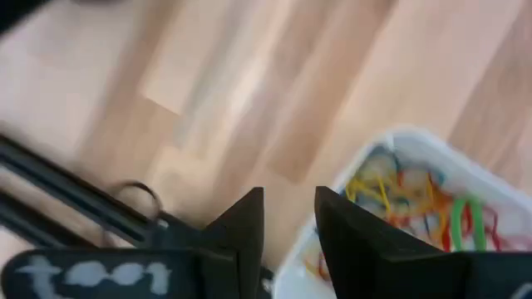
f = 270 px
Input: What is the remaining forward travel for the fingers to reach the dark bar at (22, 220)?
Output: 0.126 m along the approach axis.
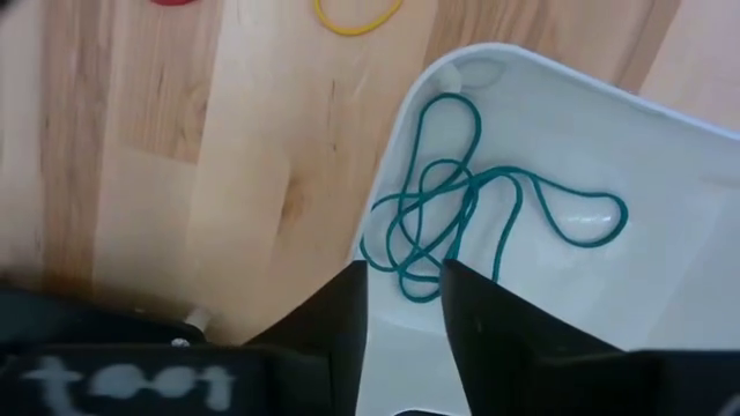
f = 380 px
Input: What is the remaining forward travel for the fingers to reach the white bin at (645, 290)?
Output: 0.083 m along the approach axis.
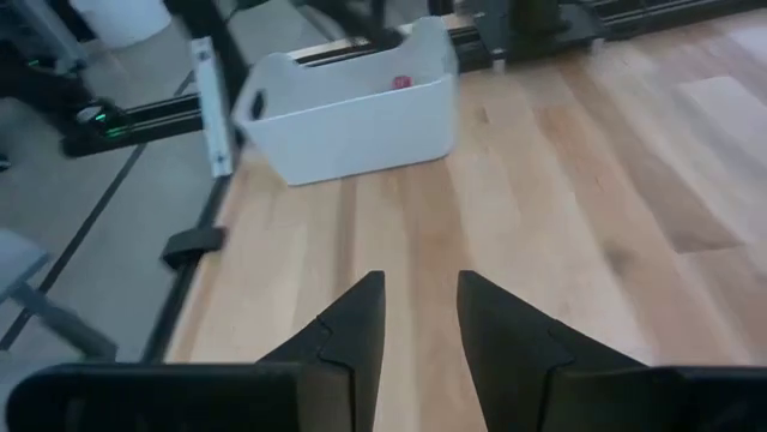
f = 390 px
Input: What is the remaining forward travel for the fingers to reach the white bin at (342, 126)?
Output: 0.241 m along the approach axis.
